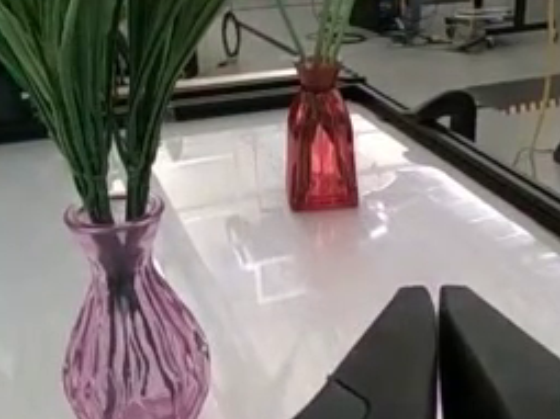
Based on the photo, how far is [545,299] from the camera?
0.380m

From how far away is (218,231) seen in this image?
0.474 metres

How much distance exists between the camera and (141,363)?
0.296 m

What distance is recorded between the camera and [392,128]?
63.4cm

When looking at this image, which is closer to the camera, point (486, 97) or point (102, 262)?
point (102, 262)

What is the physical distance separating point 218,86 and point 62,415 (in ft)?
1.463

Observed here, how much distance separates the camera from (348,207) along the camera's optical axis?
49.3 cm

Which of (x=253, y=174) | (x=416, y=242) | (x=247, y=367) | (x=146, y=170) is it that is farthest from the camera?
(x=253, y=174)

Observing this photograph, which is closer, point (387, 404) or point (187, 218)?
point (387, 404)

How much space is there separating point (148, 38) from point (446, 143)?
0.379 meters

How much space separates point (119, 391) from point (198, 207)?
0.723 feet

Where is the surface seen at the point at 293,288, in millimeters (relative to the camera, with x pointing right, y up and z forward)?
(9, -45, 406)

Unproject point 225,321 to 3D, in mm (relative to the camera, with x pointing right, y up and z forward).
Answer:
(-28, -59, 382)

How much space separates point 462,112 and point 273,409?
0.426 meters

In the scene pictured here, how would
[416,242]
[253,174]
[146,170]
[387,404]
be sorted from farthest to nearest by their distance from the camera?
1. [253,174]
2. [416,242]
3. [146,170]
4. [387,404]

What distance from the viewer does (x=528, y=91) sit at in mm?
3361

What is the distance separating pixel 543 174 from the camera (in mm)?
2521

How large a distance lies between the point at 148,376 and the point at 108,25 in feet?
0.461

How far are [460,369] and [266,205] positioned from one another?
421mm

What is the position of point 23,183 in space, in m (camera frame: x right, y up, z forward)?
(-0.190, 0.020, 0.558)

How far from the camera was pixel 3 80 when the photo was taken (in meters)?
0.681

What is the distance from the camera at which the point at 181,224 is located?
0.483 meters

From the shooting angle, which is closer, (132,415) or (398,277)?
(132,415)
